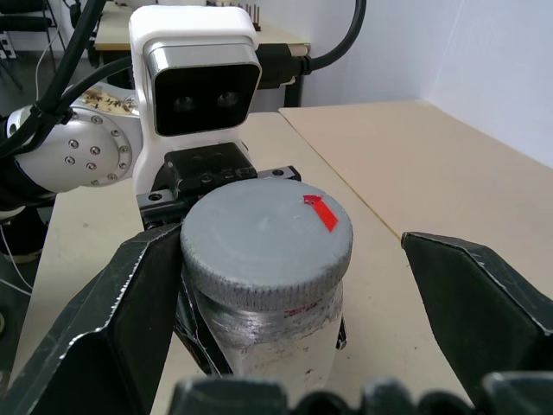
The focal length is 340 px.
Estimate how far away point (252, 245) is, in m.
0.088
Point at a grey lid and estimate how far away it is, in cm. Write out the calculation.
Pixel: (260, 250)
Endpoints: (181, 245), (352, 245)
Span in the image = 352 - 181 = 171 px
Physical span ≈ 4.4 cm
Depth = focal length * physical span / span in the image = 340 * 4.4 / 171 = 8.7 cm
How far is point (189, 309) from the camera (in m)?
0.108
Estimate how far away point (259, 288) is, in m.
0.078
